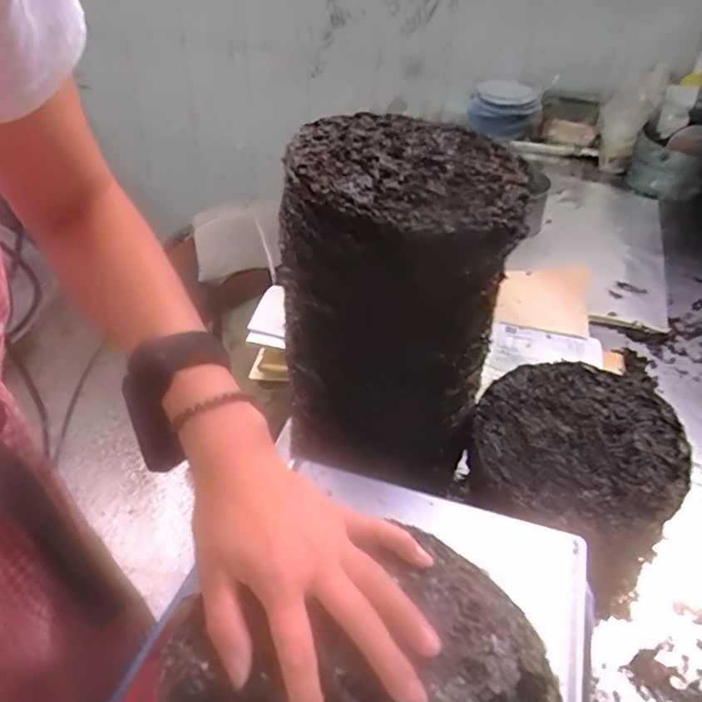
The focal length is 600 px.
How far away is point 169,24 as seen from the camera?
166.0 centimetres

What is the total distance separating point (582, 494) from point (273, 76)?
58.60 inches

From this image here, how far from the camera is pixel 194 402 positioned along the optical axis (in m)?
0.36

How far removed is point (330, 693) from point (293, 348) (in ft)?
1.06

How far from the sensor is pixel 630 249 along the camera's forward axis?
1.12m

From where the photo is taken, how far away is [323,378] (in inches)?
21.89

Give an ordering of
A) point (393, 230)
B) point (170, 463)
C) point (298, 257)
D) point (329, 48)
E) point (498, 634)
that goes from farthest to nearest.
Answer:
point (329, 48) > point (298, 257) > point (393, 230) > point (170, 463) > point (498, 634)

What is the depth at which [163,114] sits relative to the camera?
177.6 centimetres

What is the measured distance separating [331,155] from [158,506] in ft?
3.80

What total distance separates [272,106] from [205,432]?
5.021 feet

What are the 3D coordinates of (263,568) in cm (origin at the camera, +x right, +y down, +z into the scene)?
(-4.7, 11.6, 32.1)

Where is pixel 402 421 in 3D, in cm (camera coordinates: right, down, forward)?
(4.6, 6.4, 54.7)

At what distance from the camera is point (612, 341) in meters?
0.90

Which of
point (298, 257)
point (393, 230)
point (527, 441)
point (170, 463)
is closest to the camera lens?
point (170, 463)

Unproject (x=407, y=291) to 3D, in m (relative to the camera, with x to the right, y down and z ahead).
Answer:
(0.042, -0.044, 0.448)

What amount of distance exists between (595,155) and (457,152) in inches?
38.47

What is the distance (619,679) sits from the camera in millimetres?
536

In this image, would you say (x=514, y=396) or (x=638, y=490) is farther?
(x=514, y=396)

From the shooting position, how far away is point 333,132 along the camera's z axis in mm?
506

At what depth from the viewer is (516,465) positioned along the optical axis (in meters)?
0.57

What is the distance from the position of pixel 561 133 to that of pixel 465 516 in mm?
1176

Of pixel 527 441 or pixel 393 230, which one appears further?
pixel 527 441

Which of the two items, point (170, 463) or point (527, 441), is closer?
point (170, 463)
